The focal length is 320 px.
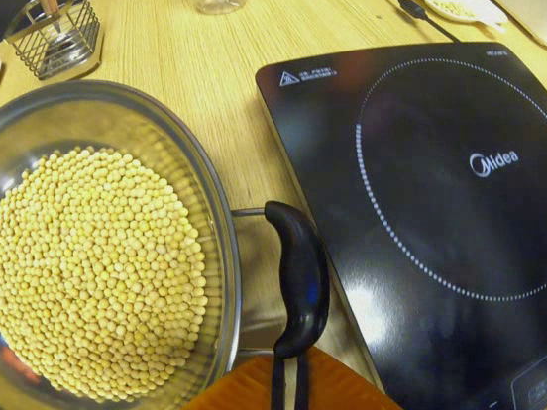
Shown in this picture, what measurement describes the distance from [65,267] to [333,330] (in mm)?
186

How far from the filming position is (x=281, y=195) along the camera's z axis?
0.212 metres

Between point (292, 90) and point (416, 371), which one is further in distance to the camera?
point (292, 90)

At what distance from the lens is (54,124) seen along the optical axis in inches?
7.52

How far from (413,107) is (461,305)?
141 mm

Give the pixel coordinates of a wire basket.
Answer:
(57, 33)

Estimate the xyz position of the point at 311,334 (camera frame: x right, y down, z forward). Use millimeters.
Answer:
(16, 63, 124)

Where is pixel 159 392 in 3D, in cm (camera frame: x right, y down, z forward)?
(-7.2, 13.2, 15.3)

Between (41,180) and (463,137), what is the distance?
311mm

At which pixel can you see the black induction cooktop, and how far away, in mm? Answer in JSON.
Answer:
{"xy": [444, 176], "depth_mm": 164}

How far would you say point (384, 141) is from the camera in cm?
17.3

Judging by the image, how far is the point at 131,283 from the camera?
0.180 m

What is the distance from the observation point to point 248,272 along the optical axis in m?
0.193

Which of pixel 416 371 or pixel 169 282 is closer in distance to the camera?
pixel 416 371

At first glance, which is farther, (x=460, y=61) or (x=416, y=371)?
(x=460, y=61)

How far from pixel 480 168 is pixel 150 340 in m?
0.238

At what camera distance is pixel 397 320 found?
14.0 centimetres

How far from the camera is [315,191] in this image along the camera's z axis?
16.5 cm

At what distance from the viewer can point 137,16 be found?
29.6cm
